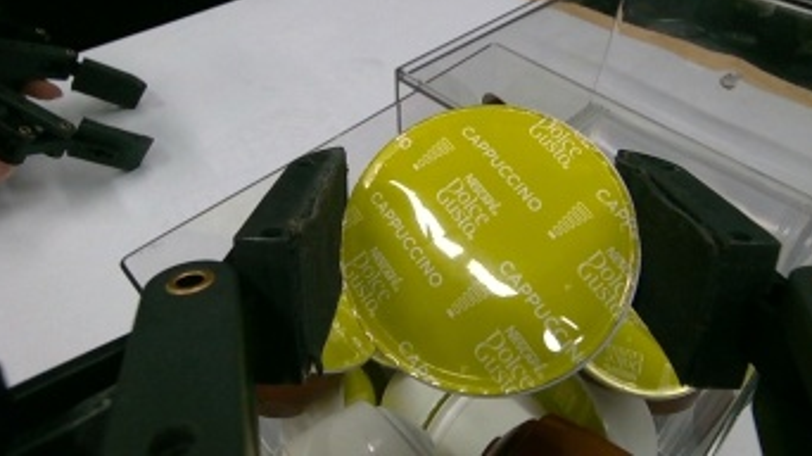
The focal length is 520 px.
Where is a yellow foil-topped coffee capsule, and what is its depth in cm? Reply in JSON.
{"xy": [490, 241], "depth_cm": 8.4}
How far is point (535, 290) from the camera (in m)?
0.08
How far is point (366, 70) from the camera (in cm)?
40.5
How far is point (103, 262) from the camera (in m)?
0.27
